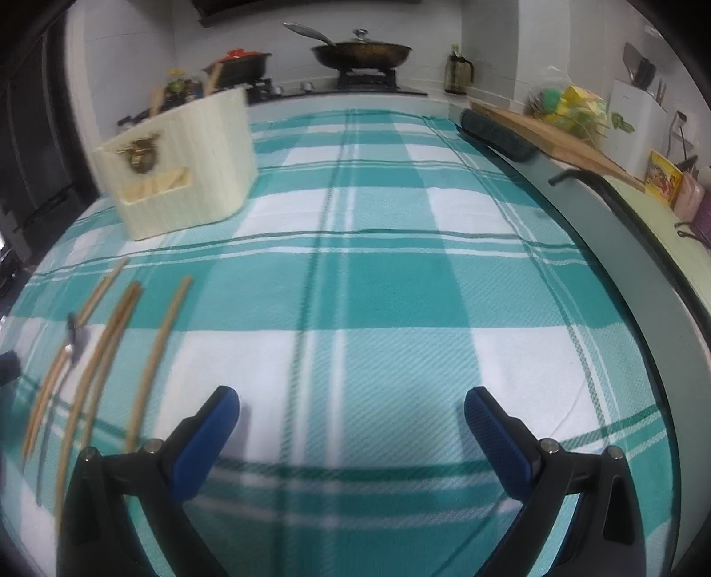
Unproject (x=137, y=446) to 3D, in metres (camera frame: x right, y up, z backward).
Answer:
(-0.119, -0.079, -0.103)

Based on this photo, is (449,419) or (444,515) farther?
(449,419)

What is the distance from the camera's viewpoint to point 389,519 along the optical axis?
0.290 feet

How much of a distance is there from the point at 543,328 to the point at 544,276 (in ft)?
0.185

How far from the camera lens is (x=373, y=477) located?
10.1 cm

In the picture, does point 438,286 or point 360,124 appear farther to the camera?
point 360,124

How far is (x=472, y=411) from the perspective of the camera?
0.328 feet

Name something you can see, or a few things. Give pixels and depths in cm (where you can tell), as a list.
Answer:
- chopsticks (153, 355): 14.1 cm
- pan (360, 53)
- spoon (71, 341)
- wooden board (560, 137)
- holder (186, 168): 19.0 cm
- dark roll (497, 132): 31.1 cm

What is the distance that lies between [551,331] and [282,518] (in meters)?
0.185

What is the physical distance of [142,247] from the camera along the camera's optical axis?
8.96 inches

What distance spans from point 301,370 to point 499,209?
245 millimetres

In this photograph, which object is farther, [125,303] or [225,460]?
[125,303]

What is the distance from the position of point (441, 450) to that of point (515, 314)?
0.328 feet

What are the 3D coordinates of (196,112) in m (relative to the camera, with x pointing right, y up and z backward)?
(-0.127, 0.160, -0.155)

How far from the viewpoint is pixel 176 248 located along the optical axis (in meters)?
0.217

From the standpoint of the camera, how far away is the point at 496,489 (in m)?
0.090

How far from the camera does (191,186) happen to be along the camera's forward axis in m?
0.204

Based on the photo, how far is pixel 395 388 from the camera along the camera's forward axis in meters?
0.128
